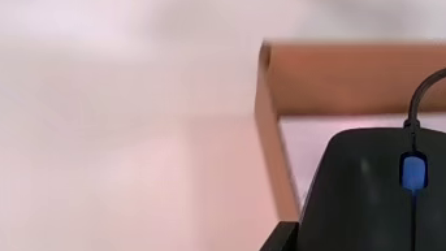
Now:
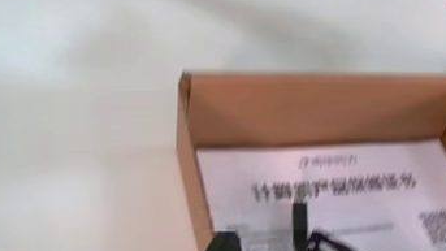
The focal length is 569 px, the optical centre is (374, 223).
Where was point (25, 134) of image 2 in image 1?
[113, 105]
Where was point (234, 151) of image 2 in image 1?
[310, 121]
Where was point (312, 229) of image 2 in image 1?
hidden
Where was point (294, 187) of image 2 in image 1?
hidden
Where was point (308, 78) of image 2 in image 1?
[383, 48]
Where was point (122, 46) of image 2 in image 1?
[197, 17]
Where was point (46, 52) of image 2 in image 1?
[127, 25]
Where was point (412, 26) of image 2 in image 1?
out of view
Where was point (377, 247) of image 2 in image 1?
out of view
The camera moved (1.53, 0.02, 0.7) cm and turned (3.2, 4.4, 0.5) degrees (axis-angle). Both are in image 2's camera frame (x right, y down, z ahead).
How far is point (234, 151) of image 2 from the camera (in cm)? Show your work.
In image 1: (310, 121)
Lens distortion: small
Corrected for the turn = (310, 121) rotated by (-3.2, -4.4, -0.5) degrees = (265, 153)
Shift in x = 265 - 234 = 31 px
Pixels from centre = 265 - 374 = -109 px
Depth = (focal length × move right - pixels from centre × move ahead) / shift = (569 × 1.53 - (-109) × 0.7) / 31 = (870.57 - (-76.3)) / 31 = 946.87 / 31 = 30.5 cm
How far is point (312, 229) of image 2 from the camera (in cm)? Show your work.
In image 1: hidden, so can't triangulate
Estimated depth ≈ 29.2 cm
